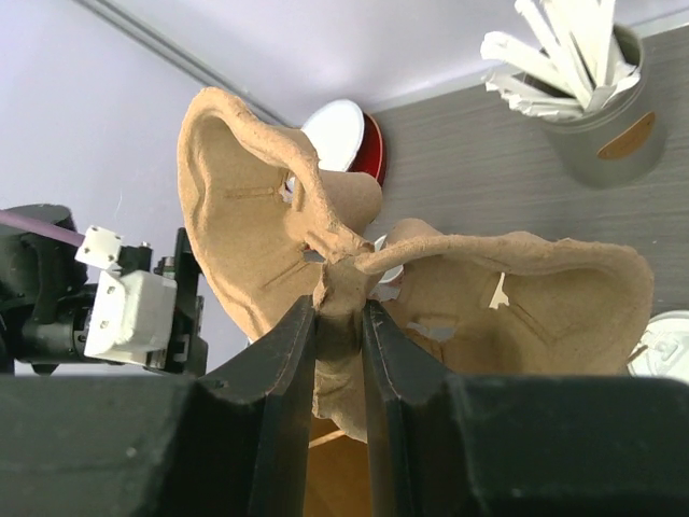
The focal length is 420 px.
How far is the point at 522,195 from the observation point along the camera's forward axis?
0.563 m

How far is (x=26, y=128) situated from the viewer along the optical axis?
650mm

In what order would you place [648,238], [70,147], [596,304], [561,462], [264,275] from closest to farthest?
[561,462] < [596,304] < [264,275] < [648,238] < [70,147]

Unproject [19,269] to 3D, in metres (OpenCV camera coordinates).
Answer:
(-0.213, 0.008, 0.272)

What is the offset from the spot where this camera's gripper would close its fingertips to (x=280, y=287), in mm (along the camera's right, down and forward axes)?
(-26, -5, 33)

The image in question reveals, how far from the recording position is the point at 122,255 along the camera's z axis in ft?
0.800

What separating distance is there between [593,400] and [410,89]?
0.808 metres

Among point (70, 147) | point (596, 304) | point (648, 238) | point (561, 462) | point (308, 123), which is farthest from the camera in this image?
point (308, 123)

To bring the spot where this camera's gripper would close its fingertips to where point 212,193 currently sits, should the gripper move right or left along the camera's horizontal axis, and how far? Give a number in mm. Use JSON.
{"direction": "left", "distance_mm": 53}

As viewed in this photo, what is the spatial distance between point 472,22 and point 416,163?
21.8 centimetres

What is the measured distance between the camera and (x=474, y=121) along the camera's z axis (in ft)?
2.142

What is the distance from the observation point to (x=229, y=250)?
18.5cm

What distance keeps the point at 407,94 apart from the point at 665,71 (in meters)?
0.395

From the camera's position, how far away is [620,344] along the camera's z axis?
0.469 ft

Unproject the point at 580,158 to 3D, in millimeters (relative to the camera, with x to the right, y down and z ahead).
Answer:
(252, -107, 450)

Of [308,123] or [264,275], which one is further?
[308,123]

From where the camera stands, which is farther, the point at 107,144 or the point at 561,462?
the point at 107,144

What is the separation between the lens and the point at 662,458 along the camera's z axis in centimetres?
3.0

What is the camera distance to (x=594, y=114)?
37.6cm

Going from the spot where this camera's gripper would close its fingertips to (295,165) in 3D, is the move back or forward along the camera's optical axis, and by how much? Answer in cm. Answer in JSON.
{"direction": "back", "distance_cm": 1.9}

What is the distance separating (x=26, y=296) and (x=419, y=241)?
0.933ft

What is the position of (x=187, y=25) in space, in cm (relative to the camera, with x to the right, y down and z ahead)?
(-28.1, -41.3, 74.2)

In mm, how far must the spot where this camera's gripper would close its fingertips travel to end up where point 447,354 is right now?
60

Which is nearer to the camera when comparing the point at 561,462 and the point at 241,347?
the point at 561,462

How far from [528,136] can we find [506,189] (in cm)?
8.0

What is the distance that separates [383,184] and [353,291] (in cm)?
62.7

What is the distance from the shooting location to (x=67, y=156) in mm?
691
